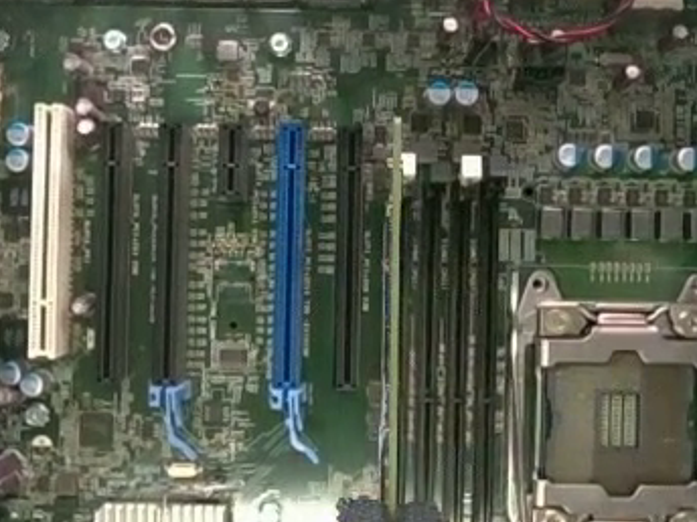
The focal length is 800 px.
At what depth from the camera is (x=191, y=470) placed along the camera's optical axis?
0.279 meters

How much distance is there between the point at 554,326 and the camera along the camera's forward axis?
276 millimetres

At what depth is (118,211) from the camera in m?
0.273

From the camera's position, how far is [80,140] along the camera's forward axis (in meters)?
0.276

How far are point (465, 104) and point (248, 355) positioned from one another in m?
0.115

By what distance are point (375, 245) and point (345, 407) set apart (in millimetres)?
57

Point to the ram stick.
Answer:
[394, 322]

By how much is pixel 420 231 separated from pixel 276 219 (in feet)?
0.164

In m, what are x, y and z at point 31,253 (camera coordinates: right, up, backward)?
(-0.106, 0.002, -0.266)

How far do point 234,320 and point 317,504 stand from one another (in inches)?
2.77

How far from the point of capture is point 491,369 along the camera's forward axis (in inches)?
10.97

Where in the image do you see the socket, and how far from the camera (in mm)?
(612, 413), 278 mm

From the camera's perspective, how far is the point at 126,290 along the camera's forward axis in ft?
0.912

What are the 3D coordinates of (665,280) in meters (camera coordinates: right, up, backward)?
(0.111, -0.007, -0.279)

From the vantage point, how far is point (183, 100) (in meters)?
0.279

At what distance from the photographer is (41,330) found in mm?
268
